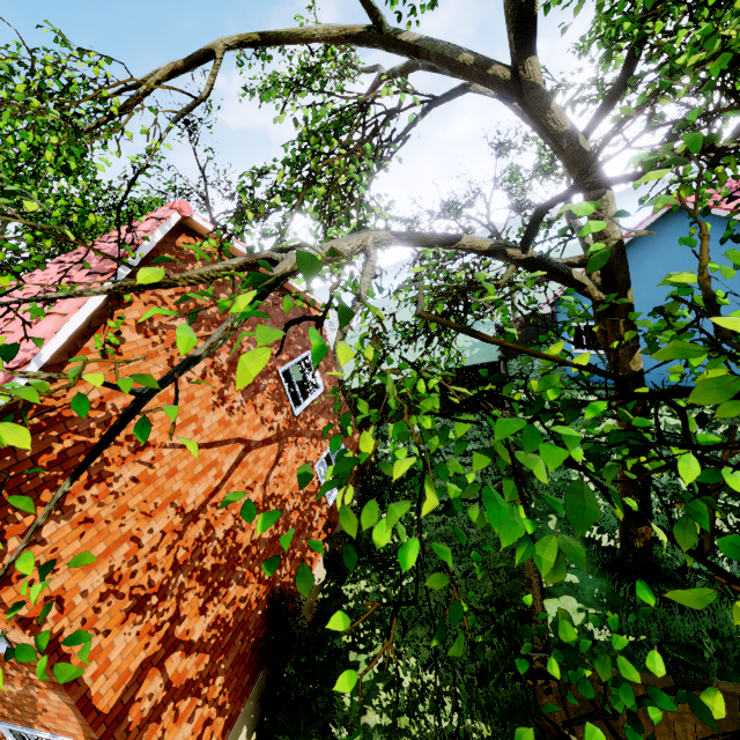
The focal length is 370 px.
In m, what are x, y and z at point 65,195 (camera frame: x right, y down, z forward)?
(-10.20, -5.82, 12.38)

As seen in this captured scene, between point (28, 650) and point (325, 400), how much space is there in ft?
33.6

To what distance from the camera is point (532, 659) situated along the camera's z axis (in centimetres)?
456

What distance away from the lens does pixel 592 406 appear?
5.77 feet

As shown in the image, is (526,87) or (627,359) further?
(627,359)

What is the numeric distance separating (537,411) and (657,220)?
14480 mm

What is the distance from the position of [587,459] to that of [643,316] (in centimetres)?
619

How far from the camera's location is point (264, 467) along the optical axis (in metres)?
8.70

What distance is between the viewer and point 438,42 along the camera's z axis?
5.21 metres

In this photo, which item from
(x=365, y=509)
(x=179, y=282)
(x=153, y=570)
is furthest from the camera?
(x=153, y=570)

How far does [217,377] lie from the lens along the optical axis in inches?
311

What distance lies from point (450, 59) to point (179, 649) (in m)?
9.85

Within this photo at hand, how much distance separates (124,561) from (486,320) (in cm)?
3568

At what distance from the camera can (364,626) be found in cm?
861

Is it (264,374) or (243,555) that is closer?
(243,555)

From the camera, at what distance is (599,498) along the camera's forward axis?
9945 millimetres

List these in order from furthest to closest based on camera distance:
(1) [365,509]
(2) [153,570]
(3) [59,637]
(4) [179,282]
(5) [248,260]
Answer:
(2) [153,570], (3) [59,637], (5) [248,260], (4) [179,282], (1) [365,509]

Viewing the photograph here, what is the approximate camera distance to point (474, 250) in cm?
481

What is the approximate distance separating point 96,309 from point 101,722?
568 cm

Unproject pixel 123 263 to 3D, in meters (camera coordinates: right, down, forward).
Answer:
(-1.94, -0.84, 2.91)

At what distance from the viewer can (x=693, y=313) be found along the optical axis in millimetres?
12555

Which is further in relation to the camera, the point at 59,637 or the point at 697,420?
the point at 59,637

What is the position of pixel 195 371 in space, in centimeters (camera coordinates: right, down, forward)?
(-347, 3, 739)
